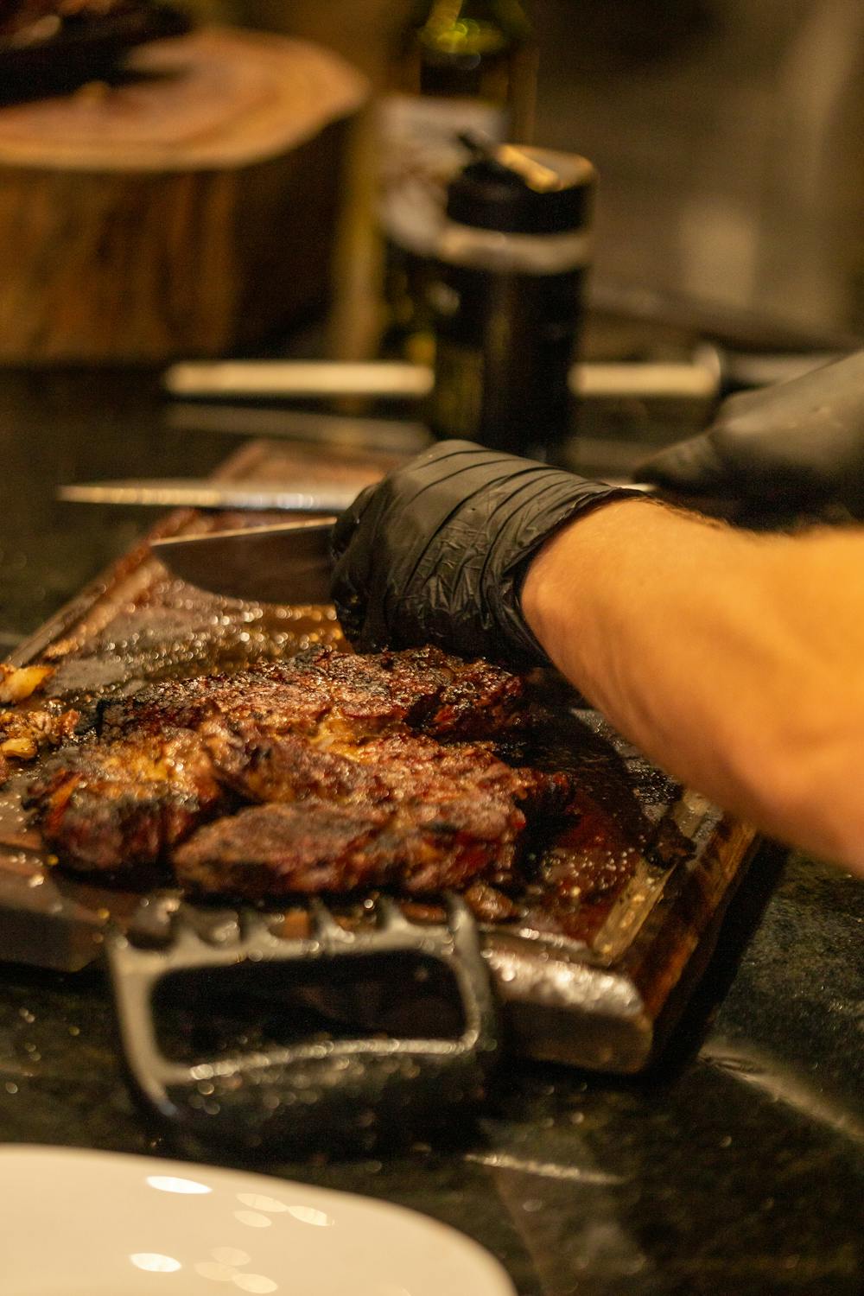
the black nitrile glove near (452, 549) est. width: 9.8 cm
grip width for the black pepper grinder near (509, 297): 7.0 cm
larger by longest dimension, the black pepper grinder near (509, 297) vs the grilled steak near (306, 777): The grilled steak
nearest to cam (the black pepper grinder near (509, 297)|the silver metal rod near (420, 380)): The black pepper grinder
sensor-to-black nitrile glove near (452, 549) distance: 72.5 cm
